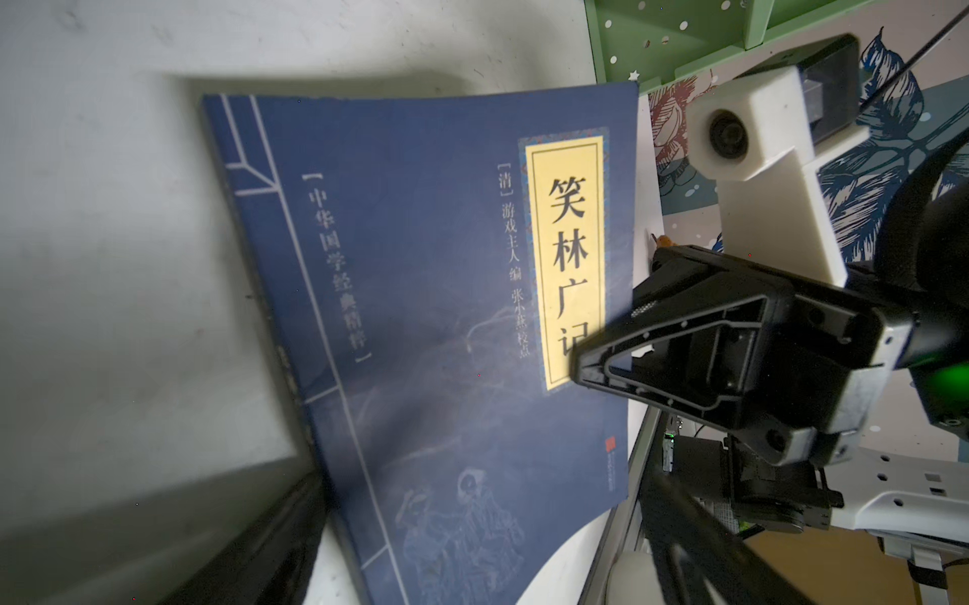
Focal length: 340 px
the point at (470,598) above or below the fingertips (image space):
Below.
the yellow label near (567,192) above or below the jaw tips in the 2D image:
Above.
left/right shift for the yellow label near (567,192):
3.3 cm to the right.
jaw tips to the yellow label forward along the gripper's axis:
6.8 cm.
